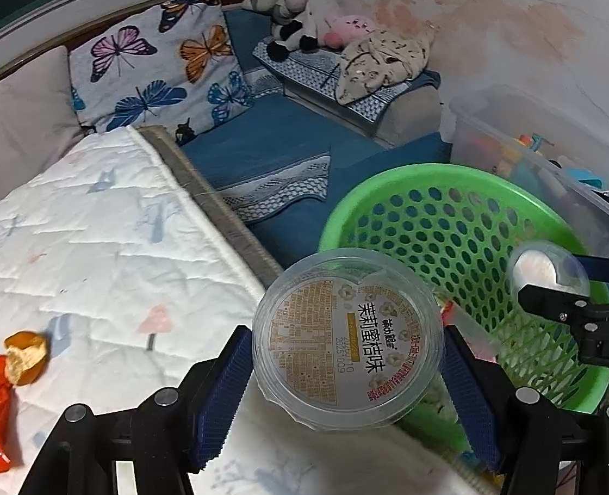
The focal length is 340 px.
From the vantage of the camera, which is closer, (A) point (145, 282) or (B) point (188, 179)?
(A) point (145, 282)

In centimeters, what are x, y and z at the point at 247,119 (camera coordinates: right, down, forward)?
(-19.6, -42.2, 104.8)

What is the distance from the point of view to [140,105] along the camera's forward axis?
85.8 centimetres

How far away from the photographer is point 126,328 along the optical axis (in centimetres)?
21.2

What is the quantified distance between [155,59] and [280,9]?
0.495 m

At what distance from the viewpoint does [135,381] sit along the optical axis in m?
0.185

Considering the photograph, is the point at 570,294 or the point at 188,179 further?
the point at 188,179

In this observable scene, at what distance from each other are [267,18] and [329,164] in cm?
73.4

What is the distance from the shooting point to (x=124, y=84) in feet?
2.657

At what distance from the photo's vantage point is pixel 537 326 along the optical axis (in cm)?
29.4

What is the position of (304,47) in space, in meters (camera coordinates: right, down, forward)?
(-0.018, -0.666, 0.979)

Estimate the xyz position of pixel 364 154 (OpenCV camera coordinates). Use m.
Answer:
(0.157, -0.251, 0.867)

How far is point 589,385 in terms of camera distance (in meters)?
0.165

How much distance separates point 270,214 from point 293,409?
63.2cm

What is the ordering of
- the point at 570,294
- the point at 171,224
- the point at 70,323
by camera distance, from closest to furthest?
1. the point at 570,294
2. the point at 70,323
3. the point at 171,224

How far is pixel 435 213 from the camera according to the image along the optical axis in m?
0.336

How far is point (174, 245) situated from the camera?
0.263 metres

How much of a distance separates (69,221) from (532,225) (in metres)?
0.489

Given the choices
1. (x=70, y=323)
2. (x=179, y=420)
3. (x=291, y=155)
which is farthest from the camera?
(x=291, y=155)

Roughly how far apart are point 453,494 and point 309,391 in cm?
11.8

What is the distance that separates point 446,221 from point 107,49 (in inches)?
40.25

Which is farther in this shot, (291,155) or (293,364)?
(291,155)

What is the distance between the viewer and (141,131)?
418 millimetres
